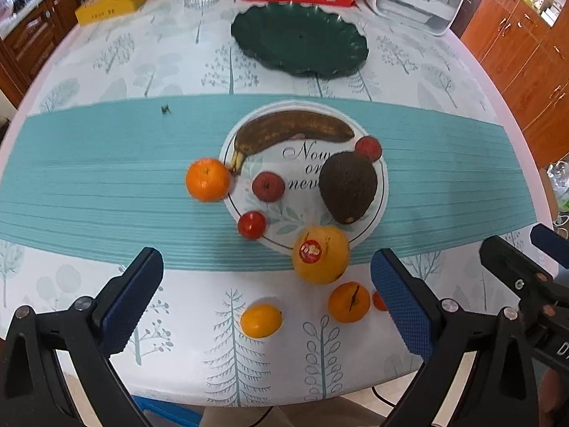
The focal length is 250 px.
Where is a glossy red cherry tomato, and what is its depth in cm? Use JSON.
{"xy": [252, 225], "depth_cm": 23.3}
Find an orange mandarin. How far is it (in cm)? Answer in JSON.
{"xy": [208, 179], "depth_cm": 23.8}
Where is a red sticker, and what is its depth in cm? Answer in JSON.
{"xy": [310, 252], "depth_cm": 19.9}
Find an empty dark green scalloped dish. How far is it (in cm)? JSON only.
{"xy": [300, 39], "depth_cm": 39.6}
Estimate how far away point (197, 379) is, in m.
0.181
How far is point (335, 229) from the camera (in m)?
0.209
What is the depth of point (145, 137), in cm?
29.5
